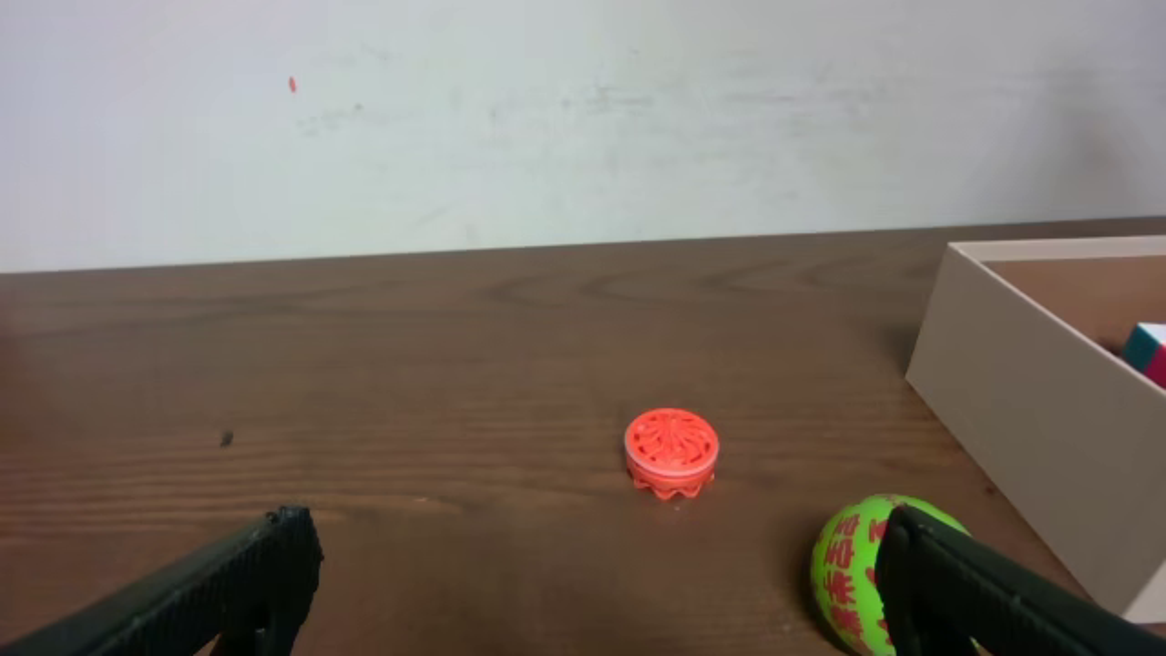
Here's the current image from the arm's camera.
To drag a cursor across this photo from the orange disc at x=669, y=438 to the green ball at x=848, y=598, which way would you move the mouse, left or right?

right

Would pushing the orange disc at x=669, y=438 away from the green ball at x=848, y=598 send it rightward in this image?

no

